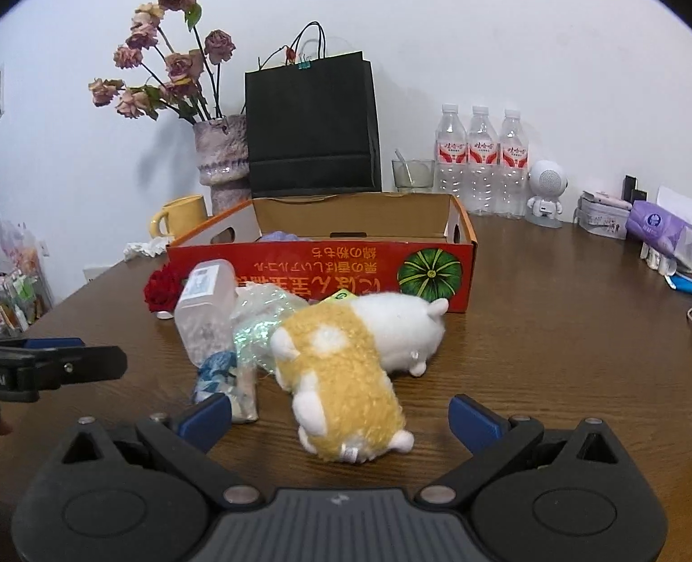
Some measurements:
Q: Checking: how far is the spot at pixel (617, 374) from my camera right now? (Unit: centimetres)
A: About 20.6 centimetres.
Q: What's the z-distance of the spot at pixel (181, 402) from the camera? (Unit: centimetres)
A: About 22.3 centimetres.
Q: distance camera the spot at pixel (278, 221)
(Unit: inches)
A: About 21.7 inches.
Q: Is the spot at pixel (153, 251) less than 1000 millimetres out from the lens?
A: Yes.
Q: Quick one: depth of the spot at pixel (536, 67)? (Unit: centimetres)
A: About 50.7 centimetres.
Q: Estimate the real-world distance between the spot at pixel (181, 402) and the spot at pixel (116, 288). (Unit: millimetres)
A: About 346 millimetres.
